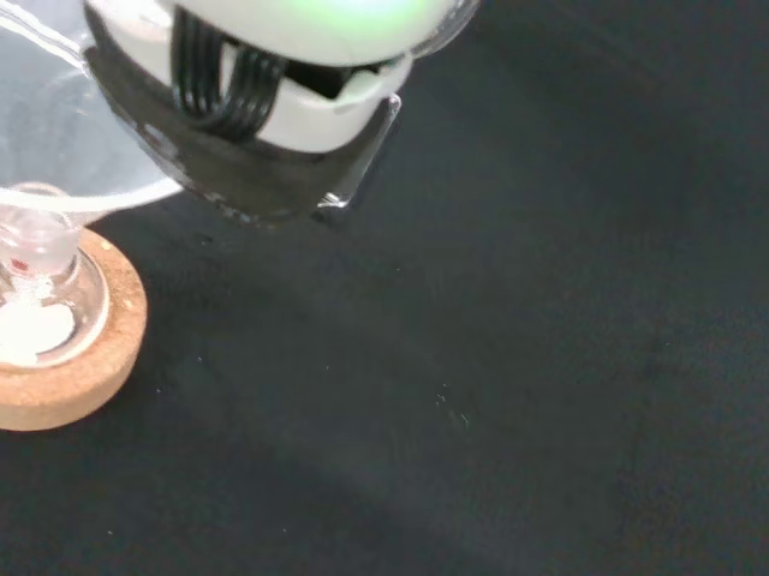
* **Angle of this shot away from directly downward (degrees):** 36
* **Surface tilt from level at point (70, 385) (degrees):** 10
